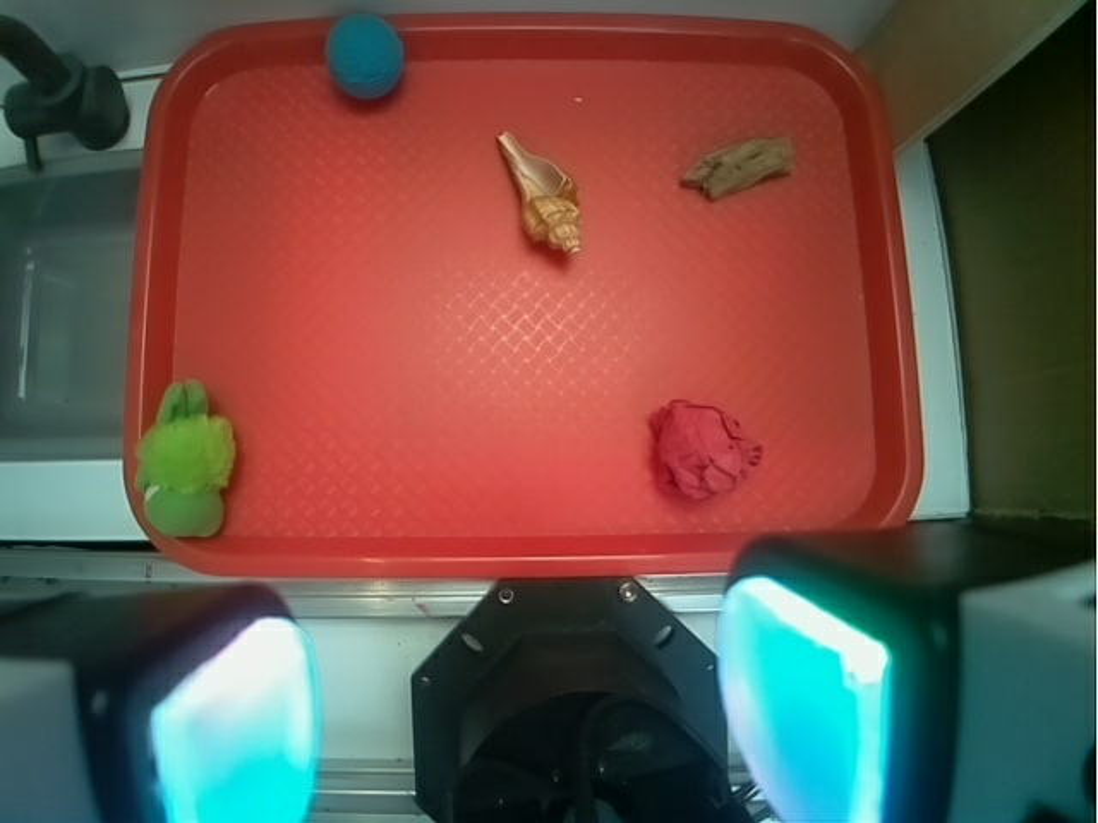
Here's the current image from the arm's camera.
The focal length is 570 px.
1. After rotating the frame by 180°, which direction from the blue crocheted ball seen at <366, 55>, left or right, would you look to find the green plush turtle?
right
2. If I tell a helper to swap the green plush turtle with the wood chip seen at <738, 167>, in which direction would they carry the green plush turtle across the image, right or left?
right
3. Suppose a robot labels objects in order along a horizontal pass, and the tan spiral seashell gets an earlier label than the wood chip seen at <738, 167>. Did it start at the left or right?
left
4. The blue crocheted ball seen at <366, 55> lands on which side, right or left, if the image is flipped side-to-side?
right
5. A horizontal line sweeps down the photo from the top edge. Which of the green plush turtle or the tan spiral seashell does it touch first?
the tan spiral seashell
